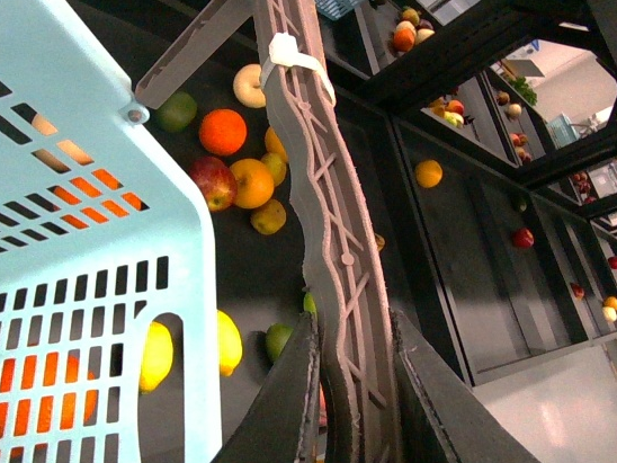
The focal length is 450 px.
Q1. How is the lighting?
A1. The scene is fairly dim, with brighter areas on the right.

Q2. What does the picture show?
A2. A gripper reaches over dark trays holding scattered colourful fruit, with a pale blue slotted basket on the left.

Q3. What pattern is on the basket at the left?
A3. It has rows of rectangular slots.

Q4. Is the surface at (190, 299) set back farther from the camera than the point at pixel (322, 179)? Answer yes or no.
A4. yes

Q5. Estimate the distance between the camera and the surface at (256, 436). (Unit: millimetres) Answer in a sentence.
A5. It's 64 mm away.

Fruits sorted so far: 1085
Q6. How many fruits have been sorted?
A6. 1085 fruits

Q7. What depth does the camera see the surface at (75, 364) at (millimetres)? Answer in a sentence.
A7. That's 292 mm.

